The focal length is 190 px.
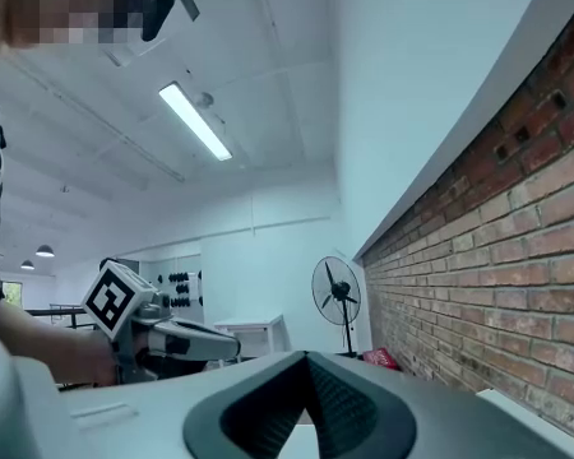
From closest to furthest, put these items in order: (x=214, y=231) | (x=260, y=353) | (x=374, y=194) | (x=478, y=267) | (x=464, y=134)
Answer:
(x=464, y=134) → (x=478, y=267) → (x=374, y=194) → (x=260, y=353) → (x=214, y=231)

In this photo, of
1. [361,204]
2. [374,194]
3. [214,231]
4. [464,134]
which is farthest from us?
[214,231]

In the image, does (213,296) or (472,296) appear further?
(213,296)

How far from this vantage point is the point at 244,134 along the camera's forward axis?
2.654 metres

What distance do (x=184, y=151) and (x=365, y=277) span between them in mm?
3422

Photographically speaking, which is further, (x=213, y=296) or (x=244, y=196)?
(x=244, y=196)

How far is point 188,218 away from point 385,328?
3.600m

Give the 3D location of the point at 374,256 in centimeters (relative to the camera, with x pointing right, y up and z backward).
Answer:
(86.2, -25.6, -176.8)

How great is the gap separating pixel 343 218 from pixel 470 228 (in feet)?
7.682

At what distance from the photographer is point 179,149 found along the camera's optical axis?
298.3 centimetres

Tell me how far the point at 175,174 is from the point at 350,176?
332.3cm

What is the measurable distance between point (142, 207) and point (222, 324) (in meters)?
3.438

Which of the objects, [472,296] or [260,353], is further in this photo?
[260,353]

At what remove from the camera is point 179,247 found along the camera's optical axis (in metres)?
3.837

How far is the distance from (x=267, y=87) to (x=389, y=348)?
9.474ft

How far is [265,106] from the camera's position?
2.207 m

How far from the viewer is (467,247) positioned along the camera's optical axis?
457 millimetres

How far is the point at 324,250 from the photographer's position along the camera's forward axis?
2757 millimetres

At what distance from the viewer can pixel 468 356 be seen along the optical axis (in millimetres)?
387

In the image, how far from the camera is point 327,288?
2.130 m

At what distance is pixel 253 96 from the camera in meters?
2.051

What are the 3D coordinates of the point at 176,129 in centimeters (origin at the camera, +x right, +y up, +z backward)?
(-159.9, 148.1, -255.6)

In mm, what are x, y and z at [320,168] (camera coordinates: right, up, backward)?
(538, 1002, -3116)
